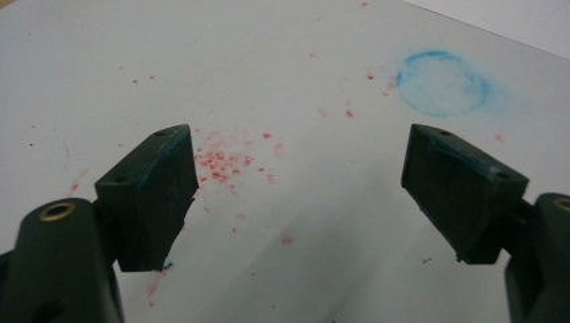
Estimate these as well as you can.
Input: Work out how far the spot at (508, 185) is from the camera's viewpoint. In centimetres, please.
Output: Around 6.8 cm
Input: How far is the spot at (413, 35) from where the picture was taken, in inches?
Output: Around 7.1 in
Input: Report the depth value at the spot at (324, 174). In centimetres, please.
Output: Around 14.2 cm
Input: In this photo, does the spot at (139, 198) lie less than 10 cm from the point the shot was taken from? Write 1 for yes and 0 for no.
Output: 1
